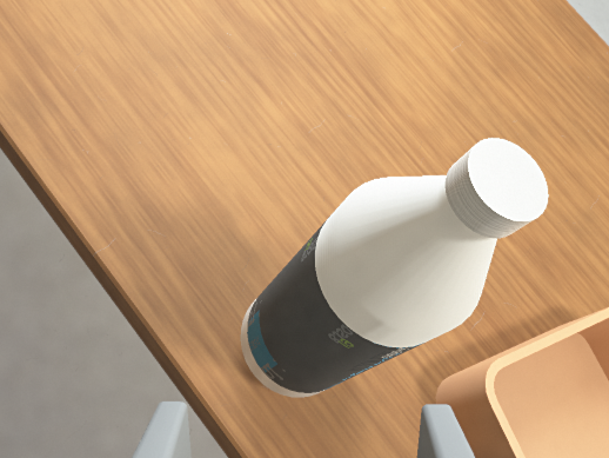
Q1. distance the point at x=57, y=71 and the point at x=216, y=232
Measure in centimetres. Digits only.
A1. 14.6

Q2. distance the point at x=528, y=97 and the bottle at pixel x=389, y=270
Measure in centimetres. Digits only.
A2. 38.6

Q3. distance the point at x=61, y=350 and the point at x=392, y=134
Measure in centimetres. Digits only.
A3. 70.5

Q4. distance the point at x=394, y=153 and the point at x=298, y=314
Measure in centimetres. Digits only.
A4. 21.9

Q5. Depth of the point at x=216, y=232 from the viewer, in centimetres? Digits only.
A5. 37.1

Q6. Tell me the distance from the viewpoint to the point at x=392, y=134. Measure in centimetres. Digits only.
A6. 45.7

